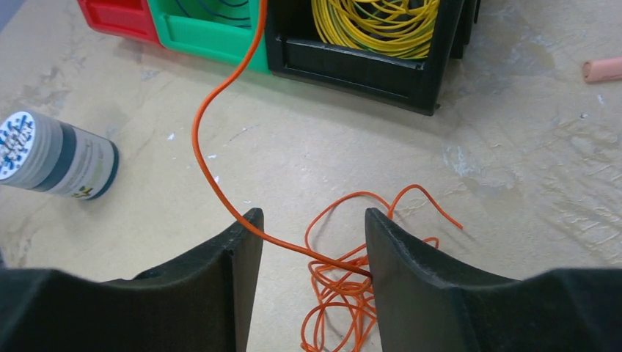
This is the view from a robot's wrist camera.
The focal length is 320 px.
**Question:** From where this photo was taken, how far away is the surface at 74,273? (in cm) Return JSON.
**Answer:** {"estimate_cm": 29.3}

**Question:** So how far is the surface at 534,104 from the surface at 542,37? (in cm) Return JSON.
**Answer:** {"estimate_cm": 4.7}

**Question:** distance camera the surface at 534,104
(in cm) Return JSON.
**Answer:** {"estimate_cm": 19.2}

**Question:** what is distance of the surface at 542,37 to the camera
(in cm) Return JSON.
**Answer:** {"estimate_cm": 20.0}

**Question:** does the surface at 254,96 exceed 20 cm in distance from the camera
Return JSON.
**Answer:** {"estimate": true}

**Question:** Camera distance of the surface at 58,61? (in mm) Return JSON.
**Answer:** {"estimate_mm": 392}

